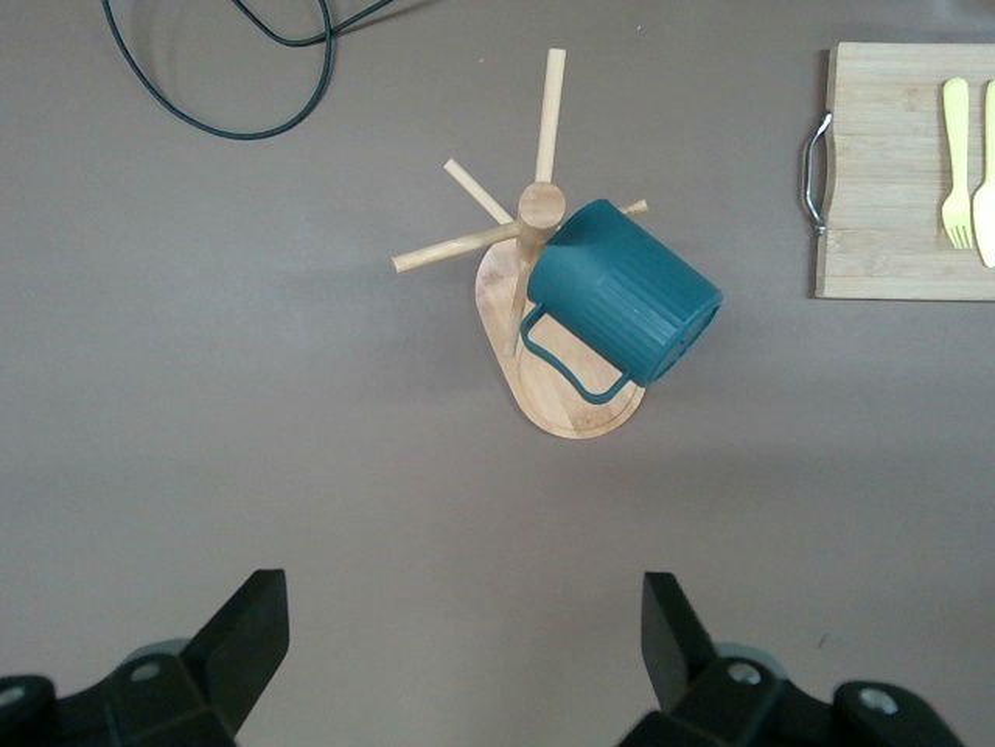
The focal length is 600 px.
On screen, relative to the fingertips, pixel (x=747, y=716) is lower.
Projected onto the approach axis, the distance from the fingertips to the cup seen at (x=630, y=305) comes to 0.190 m.
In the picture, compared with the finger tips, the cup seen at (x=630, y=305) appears higher.
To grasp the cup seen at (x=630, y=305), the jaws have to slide right.
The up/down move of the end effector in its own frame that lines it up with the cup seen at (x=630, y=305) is 0.089 m up.
